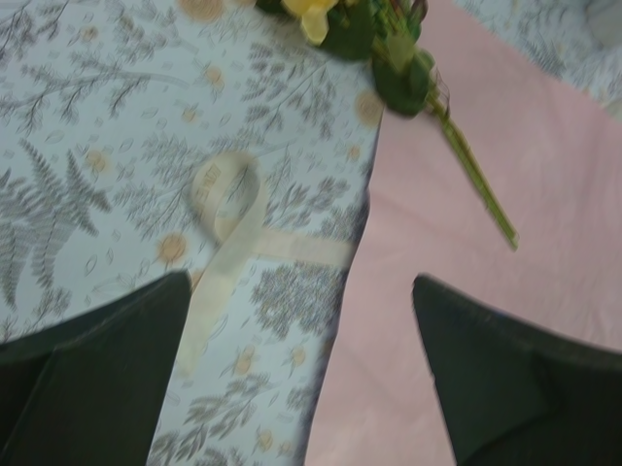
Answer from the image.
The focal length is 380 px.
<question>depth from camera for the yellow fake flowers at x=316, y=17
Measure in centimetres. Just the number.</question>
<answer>31.3</answer>
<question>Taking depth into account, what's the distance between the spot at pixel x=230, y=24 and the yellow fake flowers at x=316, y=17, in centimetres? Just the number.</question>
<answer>7.5</answer>
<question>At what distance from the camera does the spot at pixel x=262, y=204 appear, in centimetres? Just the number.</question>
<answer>30.1</answer>
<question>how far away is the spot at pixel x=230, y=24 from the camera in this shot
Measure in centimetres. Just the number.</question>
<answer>32.7</answer>
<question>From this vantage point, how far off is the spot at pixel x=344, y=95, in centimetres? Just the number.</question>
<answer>36.7</answer>
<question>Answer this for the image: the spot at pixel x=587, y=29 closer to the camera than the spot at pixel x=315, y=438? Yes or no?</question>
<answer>No.</answer>
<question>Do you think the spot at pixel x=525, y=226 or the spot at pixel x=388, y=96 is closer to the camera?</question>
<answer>spot at pixel x=388, y=96</answer>
